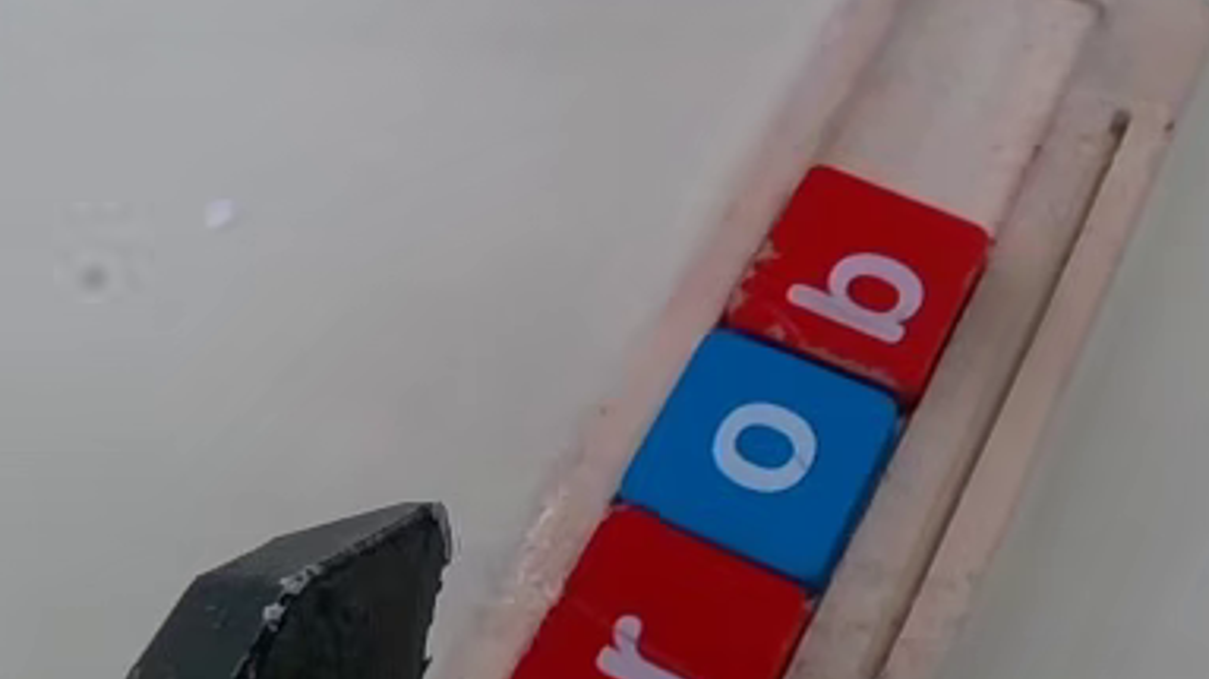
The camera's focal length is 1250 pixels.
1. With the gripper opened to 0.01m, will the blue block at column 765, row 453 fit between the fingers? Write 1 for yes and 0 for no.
0
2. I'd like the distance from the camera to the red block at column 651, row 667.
0.163m.
